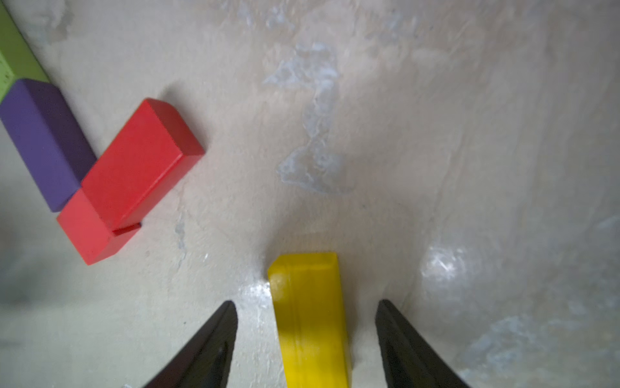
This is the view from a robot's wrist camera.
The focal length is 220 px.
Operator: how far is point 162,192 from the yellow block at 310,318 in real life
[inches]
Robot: 3.7 inches
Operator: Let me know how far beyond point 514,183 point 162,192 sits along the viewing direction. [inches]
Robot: 1.2 inches
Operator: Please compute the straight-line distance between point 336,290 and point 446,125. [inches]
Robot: 2.9 inches
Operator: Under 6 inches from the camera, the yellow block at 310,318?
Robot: Yes
